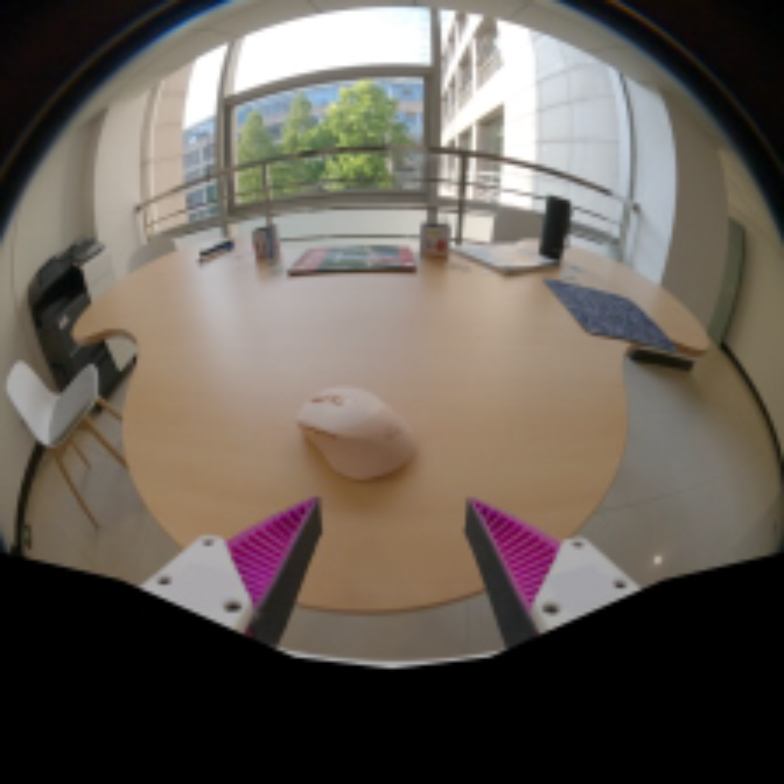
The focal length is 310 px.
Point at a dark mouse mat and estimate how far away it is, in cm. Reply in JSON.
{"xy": [610, 313], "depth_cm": 51.7}
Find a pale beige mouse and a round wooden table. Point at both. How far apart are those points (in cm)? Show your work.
Pale beige mouse: pixel (355, 432), depth ≈ 23.1 cm
Round wooden table: pixel (211, 369), depth ≈ 35.2 cm
Difference across the image ≈ 21.8 cm
Depth difference = 35.2 − 23.1 = 12.1 cm
Distance = √(difference across the image² + depth difference²) = √(21.8² + 12.1²) = 24.9 cm
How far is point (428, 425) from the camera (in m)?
0.287
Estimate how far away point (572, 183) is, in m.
1.513
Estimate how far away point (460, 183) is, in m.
1.583
